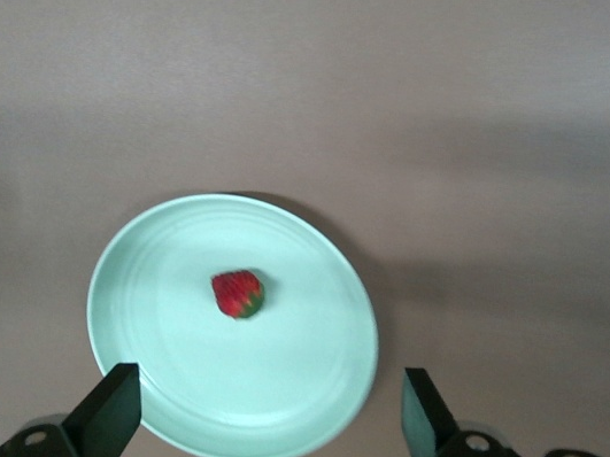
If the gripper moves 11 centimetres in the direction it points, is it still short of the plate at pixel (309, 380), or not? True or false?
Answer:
true
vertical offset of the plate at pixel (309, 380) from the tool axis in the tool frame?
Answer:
In the gripper frame, the vertical correction needed to align with the plate at pixel (309, 380) is 6.4 centimetres down.
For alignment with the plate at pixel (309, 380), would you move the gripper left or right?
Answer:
Measured against the claw, the plate at pixel (309, 380) lies right.
